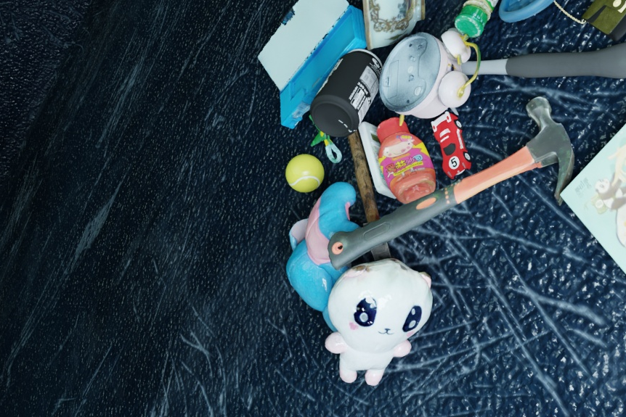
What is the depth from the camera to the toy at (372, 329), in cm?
87.7
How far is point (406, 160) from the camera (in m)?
0.945
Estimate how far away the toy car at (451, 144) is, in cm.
92.8
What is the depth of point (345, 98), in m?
1.009
